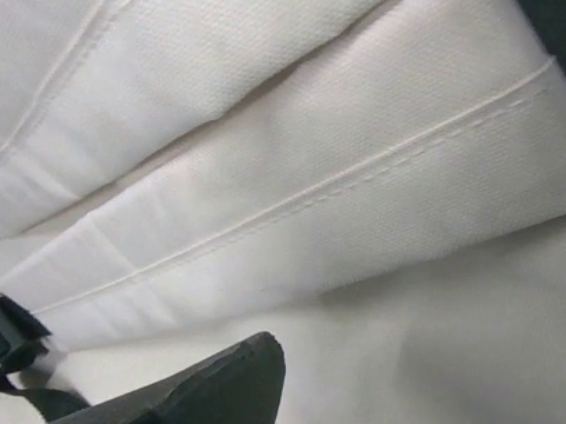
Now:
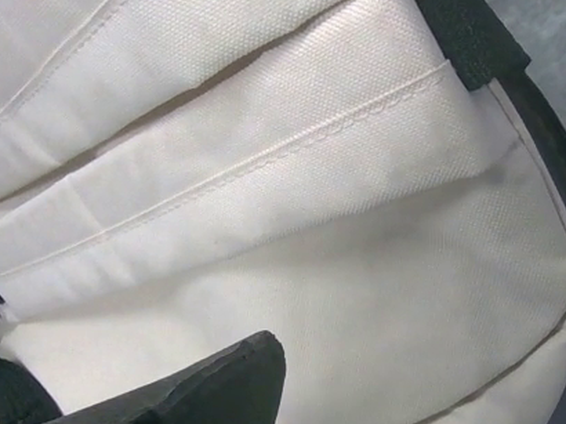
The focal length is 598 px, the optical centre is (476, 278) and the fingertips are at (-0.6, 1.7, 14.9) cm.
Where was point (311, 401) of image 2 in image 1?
out of view
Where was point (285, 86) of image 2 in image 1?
[331, 108]
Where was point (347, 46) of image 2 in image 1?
[412, 51]
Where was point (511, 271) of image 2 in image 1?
out of view
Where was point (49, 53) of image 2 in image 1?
[40, 81]
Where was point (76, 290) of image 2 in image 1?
[119, 329]
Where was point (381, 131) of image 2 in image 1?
[463, 160]
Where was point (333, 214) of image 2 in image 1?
[405, 261]
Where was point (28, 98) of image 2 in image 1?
[31, 130]
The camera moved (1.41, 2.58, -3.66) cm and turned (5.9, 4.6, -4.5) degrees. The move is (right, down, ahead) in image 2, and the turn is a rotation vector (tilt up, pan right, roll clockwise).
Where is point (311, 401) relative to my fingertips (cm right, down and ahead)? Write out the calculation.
In image 1: out of view, so can't triangulate
Depth ≈ 23.6 cm
Right of the camera = (x − centre x) × depth ÷ focal length = (311 − 476) × 23.6 ÷ 598 = -6.5 cm
Down from the camera = (y − centre y) × depth ÷ focal length = (401 − 278) × 23.6 ÷ 598 = 4.9 cm
From the fingertips = (right, down, depth) − fingertips = (-6.5, 4.9, 23.6) − (-0.6, 1.7, 14.9) = (-5.9, 3.2, 8.7) cm
Between the fingers? no
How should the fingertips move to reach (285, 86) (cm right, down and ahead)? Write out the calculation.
In image 1: (331, 108)
Lens distortion: small
Corrected for the turn = (331, 108) rotated by (-5.9, -4.6, 4.5) degrees = (295, 157)
Parallax in y = 157 − 86 = 71 px
Pixels from centre = 157 − 278 = -121 px
Depth = (focal length × move down − pixels from centre × move ahead) ÷ parallax = (598 × 2.58 − (-121) × (-3.66)) ÷ 71 = (1542.84 − 442.86) ÷ 71 = 1099.98 ÷ 71 = 15.5 cm
Right of the camera = (x − centre x) × depth ÷ focal length = (285 − 476) × 15.5 ÷ 598 = -5.0 cm
Down from the camera = (y − centre y) × depth ÷ focal length = (86 − 278) × 15.5 ÷ 598 = -5.0 cm
From the fingertips = (right, down, depth) − fingertips = (-5.0, -5.0, 15.5) − (-0.6, 1.7, 14.9) = (-4.4, -6.7, 0.6) cm
Between the fingers? no
